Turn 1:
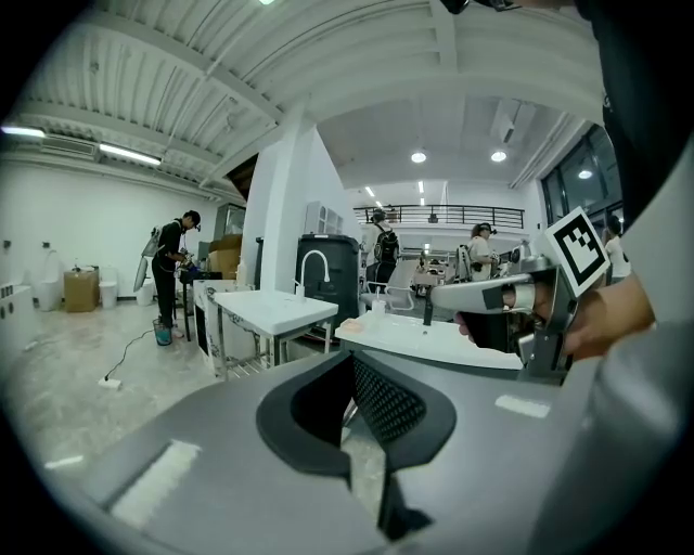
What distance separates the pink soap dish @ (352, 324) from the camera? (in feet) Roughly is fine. Around 2 ft
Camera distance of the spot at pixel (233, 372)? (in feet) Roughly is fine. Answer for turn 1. Around 3 ft
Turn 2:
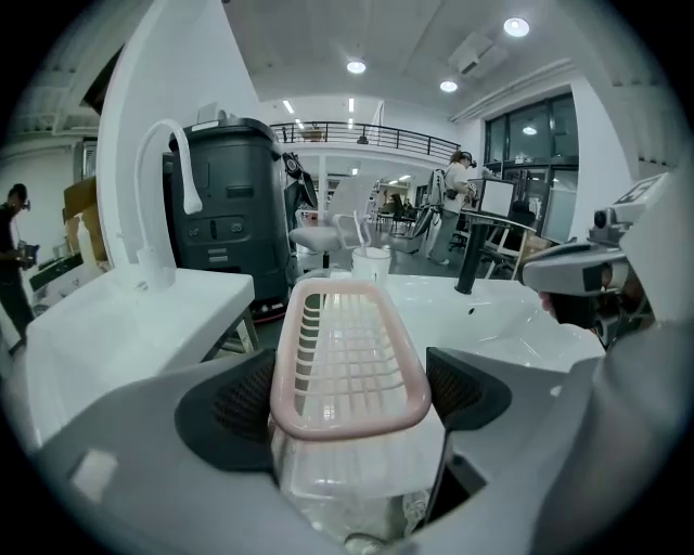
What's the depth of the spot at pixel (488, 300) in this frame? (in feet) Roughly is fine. Around 1 ft
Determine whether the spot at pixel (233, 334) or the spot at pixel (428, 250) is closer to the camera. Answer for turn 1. The spot at pixel (233, 334)
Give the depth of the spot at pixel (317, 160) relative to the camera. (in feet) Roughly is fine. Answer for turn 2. Around 16 ft
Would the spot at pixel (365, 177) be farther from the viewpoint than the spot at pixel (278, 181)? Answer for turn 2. Yes
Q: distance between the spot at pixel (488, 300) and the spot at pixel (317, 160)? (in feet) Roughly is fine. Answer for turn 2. Around 21 ft
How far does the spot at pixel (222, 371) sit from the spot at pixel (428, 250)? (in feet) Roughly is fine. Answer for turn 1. Around 22 ft
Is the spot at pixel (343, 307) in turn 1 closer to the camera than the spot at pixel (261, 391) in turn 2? No
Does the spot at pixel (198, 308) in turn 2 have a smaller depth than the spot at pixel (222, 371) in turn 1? Yes
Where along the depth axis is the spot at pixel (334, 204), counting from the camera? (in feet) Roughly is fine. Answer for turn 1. Around 11 ft
